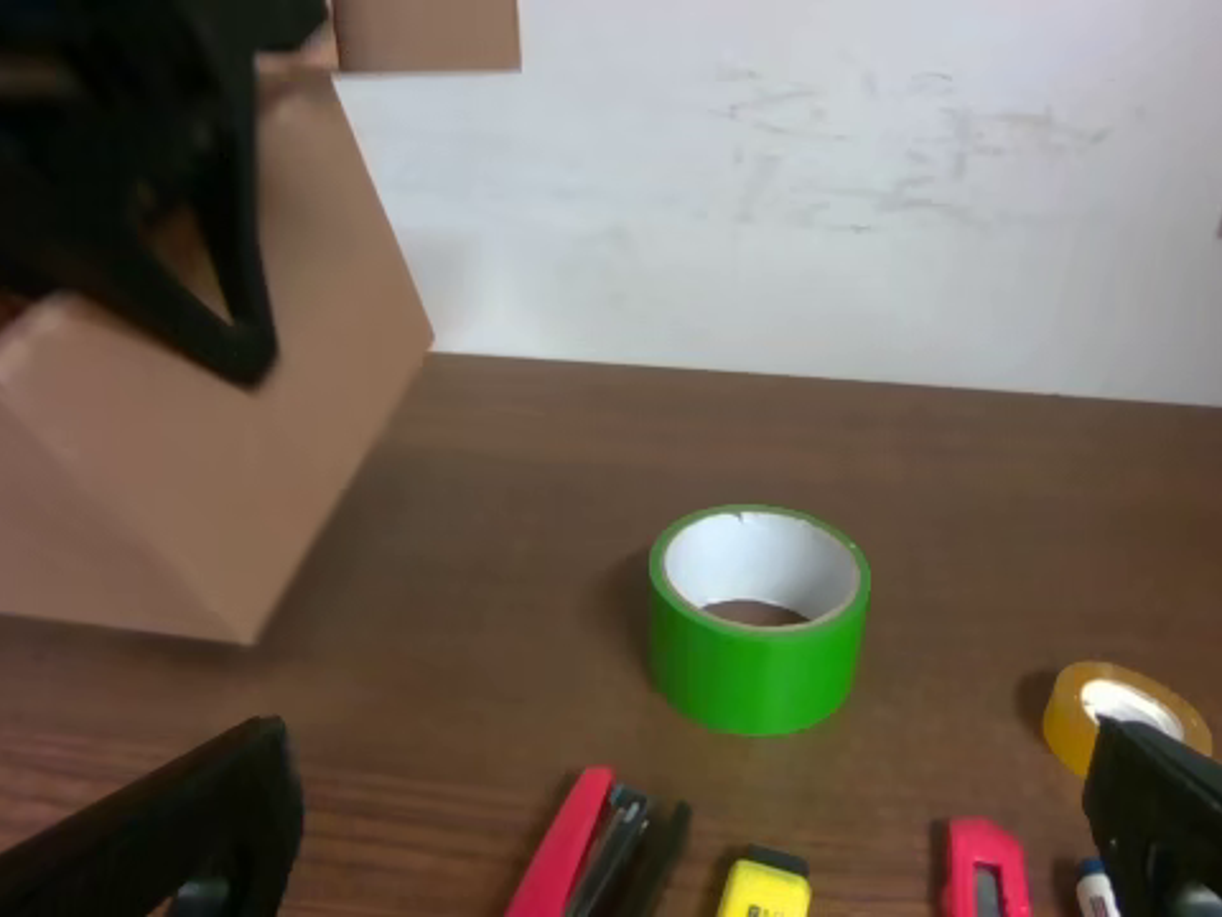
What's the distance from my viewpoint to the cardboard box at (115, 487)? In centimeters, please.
By my estimate, the cardboard box at (115, 487) is 17.7 centimetres from the camera.
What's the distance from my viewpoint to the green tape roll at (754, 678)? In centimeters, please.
By my estimate, the green tape roll at (754, 678) is 30.3 centimetres from the camera.
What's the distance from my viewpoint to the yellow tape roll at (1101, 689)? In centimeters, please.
By my estimate, the yellow tape roll at (1101, 689) is 32.6 centimetres from the camera.
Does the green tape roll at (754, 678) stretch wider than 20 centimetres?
No.
